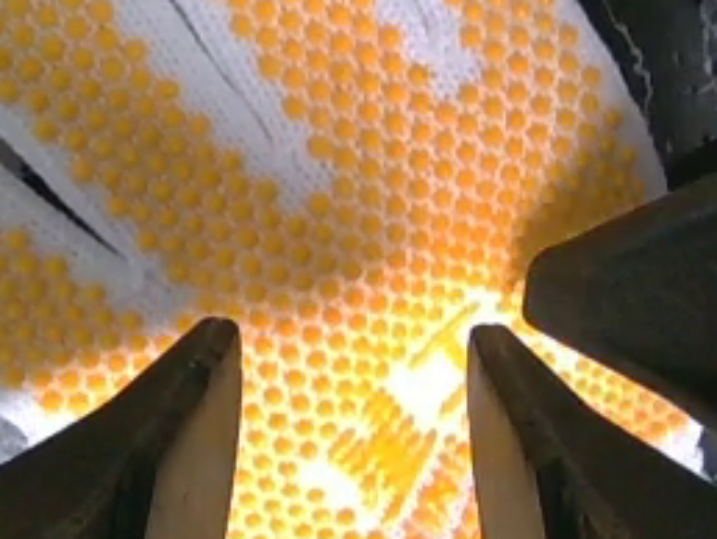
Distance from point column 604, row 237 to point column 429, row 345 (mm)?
Looks like 35 millimeters.
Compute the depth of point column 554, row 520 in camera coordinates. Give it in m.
Estimated at 0.085 meters.
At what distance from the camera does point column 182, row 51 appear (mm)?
Somewhere near 153 millimeters.
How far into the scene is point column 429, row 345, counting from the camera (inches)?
I'd say 7.1 inches.
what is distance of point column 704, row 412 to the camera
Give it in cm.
15.6 centimeters from the camera.
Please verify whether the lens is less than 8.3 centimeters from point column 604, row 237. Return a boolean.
False
